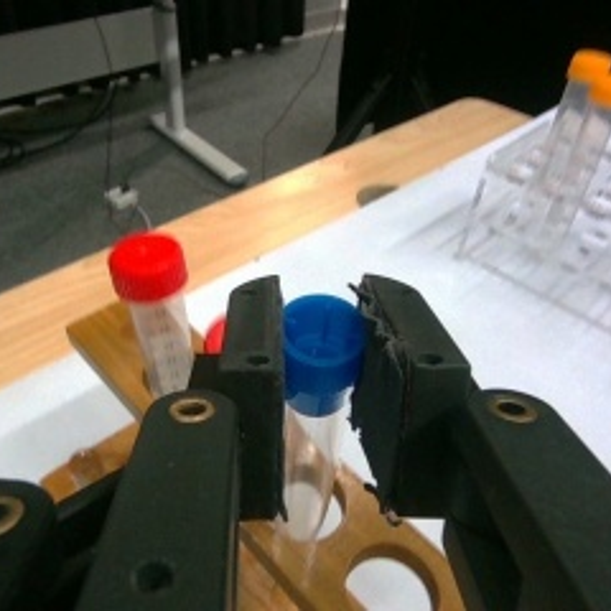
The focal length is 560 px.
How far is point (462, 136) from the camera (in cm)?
55.2
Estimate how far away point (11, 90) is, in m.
1.473
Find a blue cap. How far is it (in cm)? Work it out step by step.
Position in the image: (322, 319)
Opposite edges: (323, 296), (323, 413)
Span in pixels = 413 − 296 = 117 px
Physical span ≈ 2.1 cm
Depth = focal length × physical span ÷ span in pixels = 560 × 2.1 ÷ 117 = 10.1 cm
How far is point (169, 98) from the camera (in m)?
1.718
